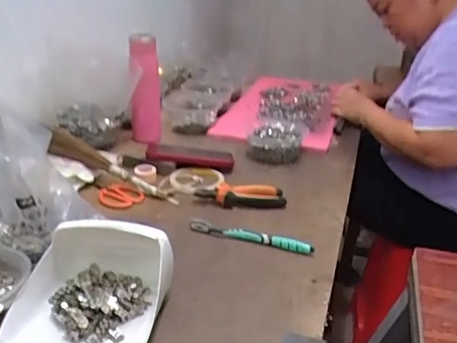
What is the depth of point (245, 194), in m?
0.832
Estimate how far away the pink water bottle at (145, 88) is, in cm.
104.0
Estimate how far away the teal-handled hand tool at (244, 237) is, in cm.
73.5
